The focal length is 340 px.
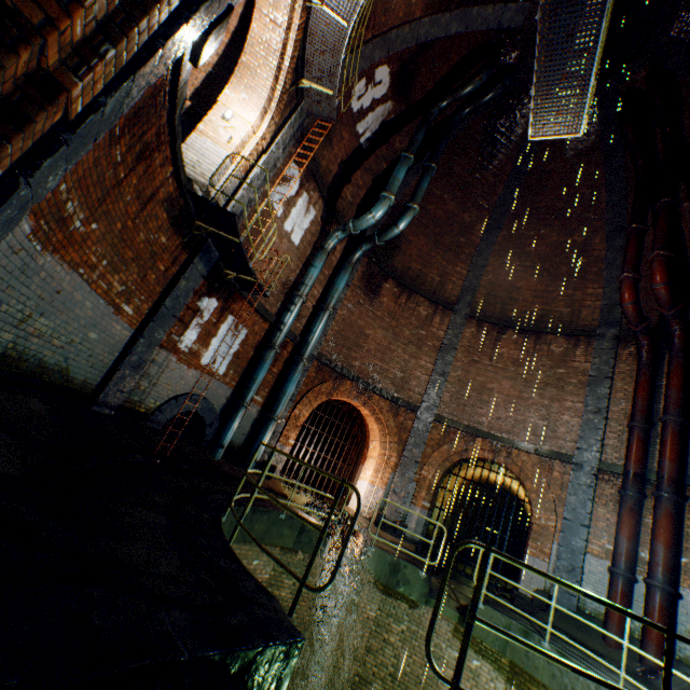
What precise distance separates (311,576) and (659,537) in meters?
8.79

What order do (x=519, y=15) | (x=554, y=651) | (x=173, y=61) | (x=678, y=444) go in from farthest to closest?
1. (x=519, y=15)
2. (x=678, y=444)
3. (x=554, y=651)
4. (x=173, y=61)

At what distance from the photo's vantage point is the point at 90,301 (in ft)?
18.3

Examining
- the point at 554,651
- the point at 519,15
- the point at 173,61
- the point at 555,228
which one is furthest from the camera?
the point at 555,228

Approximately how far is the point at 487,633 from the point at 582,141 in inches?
671

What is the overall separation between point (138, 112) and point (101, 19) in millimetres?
2497

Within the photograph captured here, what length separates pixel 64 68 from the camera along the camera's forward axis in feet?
6.37

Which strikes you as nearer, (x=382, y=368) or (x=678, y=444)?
(x=678, y=444)

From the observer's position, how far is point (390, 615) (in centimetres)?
890

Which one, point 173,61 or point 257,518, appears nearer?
point 173,61

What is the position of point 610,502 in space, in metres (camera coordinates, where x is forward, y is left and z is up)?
(10.34, -7.97, -4.74)

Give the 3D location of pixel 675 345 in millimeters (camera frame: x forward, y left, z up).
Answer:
(10500, -10057, -16)

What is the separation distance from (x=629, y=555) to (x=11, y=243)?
13.8 m

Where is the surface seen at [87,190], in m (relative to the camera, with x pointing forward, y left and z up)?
(4.08, 3.04, 1.83)

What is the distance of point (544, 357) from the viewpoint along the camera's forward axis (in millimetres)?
13797

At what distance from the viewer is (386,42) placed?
36.1 feet

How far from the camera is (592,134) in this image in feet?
44.3

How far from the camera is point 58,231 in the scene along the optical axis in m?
4.02

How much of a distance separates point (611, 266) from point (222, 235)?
47.5 ft

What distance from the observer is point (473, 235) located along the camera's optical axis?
52.7 ft

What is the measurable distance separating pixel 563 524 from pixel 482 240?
1161cm

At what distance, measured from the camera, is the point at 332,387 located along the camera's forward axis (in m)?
13.1

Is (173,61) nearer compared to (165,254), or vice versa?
(173,61)
